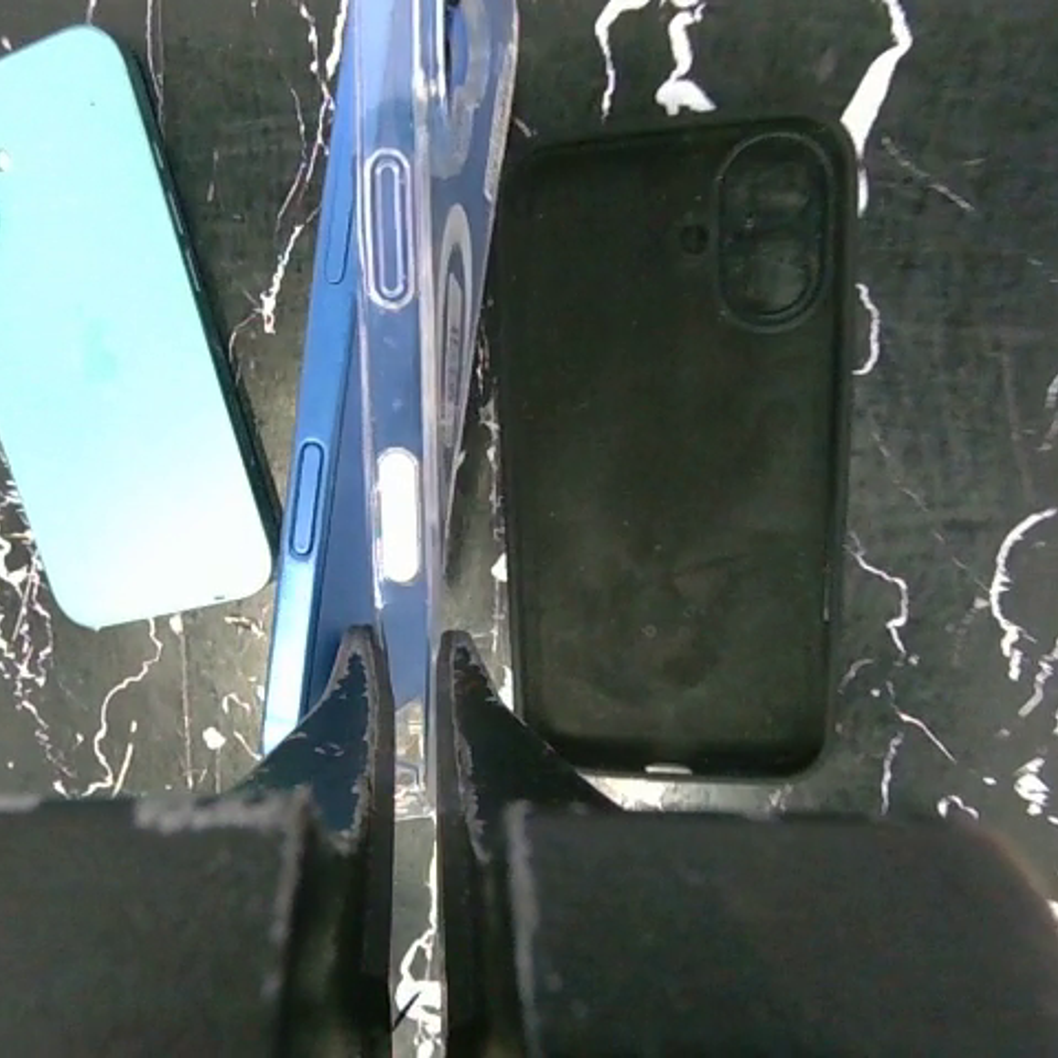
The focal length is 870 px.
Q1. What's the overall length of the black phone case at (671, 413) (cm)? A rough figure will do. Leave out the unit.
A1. 15

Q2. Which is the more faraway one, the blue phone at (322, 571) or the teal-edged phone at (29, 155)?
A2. teal-edged phone

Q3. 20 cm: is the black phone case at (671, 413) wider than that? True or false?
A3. False.

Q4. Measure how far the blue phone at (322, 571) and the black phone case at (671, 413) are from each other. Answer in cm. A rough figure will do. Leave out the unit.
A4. 11

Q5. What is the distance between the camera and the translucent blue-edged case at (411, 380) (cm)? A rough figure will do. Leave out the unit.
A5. 11

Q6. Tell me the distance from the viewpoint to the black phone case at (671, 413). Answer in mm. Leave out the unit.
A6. 199

